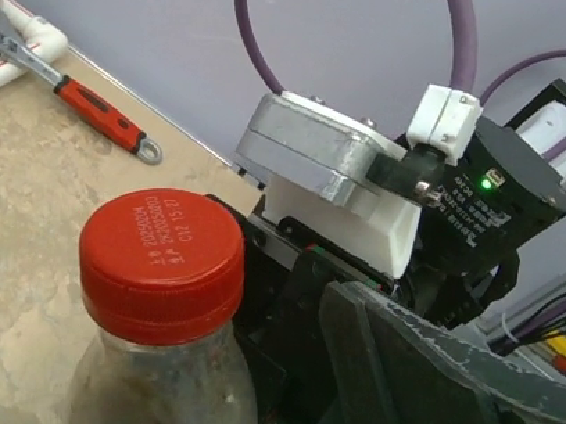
### Length of the straight line joining pixel (103,189) and pixel (359,251), in centimeters?
41.8

### Length of the straight line joining pixel (204,175) and pixel (319,122), in centimeters?
50.0

### Length of the straight line joining pixel (275,216) and pixel (199,383), in centimeters?
8.8

